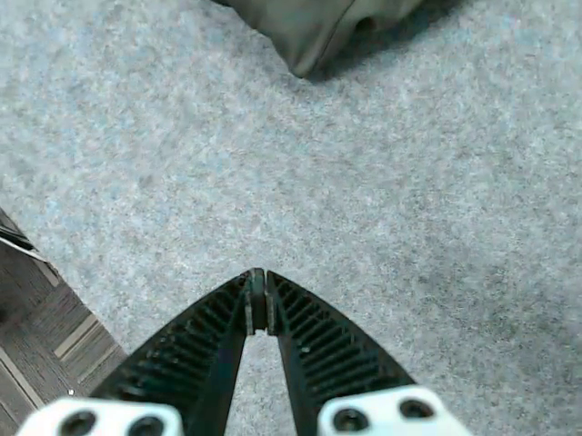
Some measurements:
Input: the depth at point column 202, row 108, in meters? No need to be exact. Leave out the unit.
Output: 0.23
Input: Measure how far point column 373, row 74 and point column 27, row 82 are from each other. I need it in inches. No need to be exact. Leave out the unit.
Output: 8
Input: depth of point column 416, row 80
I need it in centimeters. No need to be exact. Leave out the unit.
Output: 21
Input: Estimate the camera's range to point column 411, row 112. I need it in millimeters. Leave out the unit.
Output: 209
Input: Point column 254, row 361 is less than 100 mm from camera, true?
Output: No.
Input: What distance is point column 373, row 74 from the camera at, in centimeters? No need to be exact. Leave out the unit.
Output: 21
